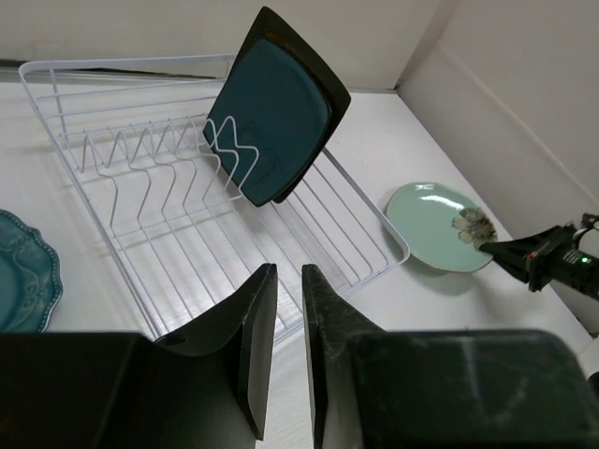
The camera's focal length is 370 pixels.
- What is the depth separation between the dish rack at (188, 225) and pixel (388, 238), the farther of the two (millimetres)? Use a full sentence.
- Subtracting the depth of the dish rack at (188, 225) from that of pixel (388, 238) gives 133 millimetres.
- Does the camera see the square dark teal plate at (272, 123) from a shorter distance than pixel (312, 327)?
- No
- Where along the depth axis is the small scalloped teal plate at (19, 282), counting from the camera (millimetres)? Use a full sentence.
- In this image, the depth of the small scalloped teal plate at (19, 282) is roughly 358 millimetres.
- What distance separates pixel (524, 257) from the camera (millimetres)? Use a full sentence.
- Looking through the camera, pixel (524, 257) is about 556 millimetres away.
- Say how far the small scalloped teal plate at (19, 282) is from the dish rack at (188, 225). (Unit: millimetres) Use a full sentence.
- Between the small scalloped teal plate at (19, 282) and the dish rack at (188, 225), the distance is 190 millimetres.
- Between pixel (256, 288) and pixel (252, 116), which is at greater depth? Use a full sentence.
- As for pixel (256, 288) and pixel (252, 116), the farther away is pixel (252, 116).
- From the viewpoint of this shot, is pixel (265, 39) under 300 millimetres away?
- No
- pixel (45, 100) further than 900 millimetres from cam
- No
